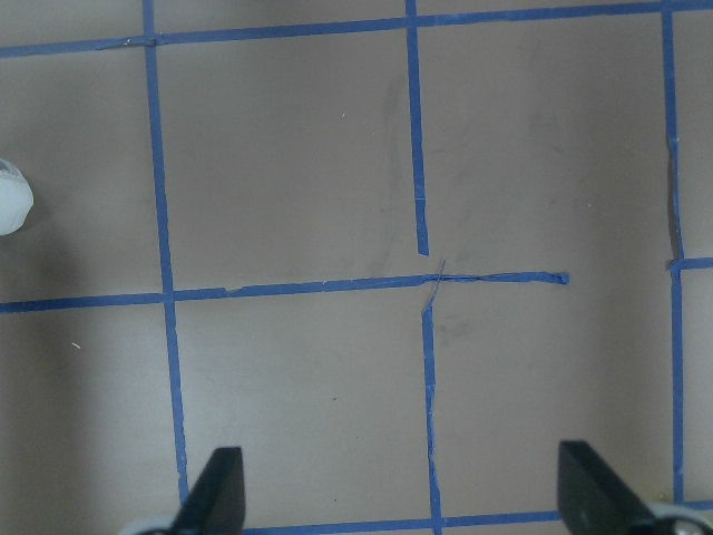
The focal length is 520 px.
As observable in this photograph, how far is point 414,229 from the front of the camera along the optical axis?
1.601 feet

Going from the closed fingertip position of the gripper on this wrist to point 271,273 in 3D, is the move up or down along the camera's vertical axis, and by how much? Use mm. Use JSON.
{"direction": "up", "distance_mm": 54}

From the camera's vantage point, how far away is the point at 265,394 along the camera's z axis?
0.499 metres

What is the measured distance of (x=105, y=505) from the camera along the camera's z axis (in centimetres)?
50.8

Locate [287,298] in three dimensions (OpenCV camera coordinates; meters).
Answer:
(-0.067, 0.027, 0.493)

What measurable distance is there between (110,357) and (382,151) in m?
0.326

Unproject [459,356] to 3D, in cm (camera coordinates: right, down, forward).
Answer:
(9.7, 8.3, 49.6)

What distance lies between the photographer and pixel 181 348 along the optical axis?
0.497 metres

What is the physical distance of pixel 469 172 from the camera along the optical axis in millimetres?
484

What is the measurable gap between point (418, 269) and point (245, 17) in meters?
0.283

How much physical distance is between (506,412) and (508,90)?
30.4 cm

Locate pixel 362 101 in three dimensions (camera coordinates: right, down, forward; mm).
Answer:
(4, -156, 481)

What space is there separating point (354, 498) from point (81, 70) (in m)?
0.482

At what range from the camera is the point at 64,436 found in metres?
0.504

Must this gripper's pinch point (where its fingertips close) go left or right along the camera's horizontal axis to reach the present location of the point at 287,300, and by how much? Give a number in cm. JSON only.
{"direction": "left", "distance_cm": 7.9}

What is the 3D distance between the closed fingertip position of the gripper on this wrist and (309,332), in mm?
340

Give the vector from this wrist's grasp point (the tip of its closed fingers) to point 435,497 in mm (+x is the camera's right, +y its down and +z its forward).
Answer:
(63, 165, 344)

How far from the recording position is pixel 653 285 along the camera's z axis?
48.9 cm

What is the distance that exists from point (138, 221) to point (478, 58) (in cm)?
35.2

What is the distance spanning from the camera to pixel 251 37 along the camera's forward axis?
47.8 centimetres

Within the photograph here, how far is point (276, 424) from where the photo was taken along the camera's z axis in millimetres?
501

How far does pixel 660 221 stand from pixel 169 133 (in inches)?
18.39
